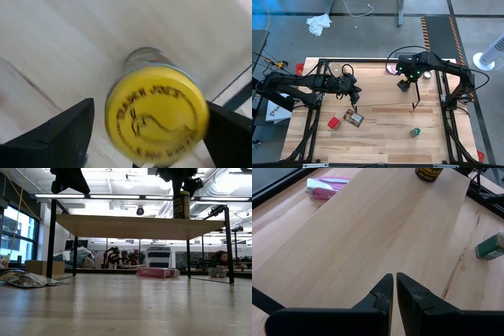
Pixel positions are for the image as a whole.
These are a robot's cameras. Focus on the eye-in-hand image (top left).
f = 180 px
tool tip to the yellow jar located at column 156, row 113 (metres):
0.027
